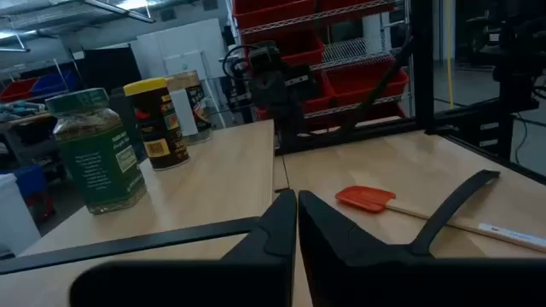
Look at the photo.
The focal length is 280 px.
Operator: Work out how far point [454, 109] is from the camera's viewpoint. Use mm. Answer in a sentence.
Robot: Along the camera's viewing axis, point [454, 109] is 768 mm out.
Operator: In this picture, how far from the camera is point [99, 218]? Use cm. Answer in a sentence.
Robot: The distance from the camera to point [99, 218] is 23.7 cm.
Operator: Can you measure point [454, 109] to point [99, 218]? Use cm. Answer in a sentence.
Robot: The distance of point [454, 109] from point [99, 218] is about 86.3 cm.
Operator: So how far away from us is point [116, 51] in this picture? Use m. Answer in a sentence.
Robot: Point [116, 51] appears at a camera distance of 4.545 m.
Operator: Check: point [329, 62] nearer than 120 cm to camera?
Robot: No
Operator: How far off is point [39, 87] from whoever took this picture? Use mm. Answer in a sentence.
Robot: From where the picture was taken, point [39, 87] is about 4481 mm away.
